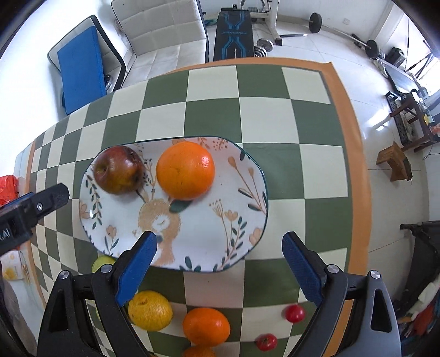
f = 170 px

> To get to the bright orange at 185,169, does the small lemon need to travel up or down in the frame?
Up.
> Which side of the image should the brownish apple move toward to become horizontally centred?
Right.
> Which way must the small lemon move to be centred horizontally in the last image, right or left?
Right.
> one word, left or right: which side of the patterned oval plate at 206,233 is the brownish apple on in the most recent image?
Left.
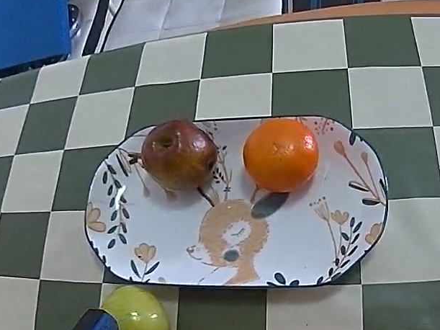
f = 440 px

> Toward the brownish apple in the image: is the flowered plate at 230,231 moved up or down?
Up.
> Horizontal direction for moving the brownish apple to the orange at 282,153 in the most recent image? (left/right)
Right.
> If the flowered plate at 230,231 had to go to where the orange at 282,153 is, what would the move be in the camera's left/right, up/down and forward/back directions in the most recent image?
Right: 45 mm, then up: 66 mm, then back: 31 mm.
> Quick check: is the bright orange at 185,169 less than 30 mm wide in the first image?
No.
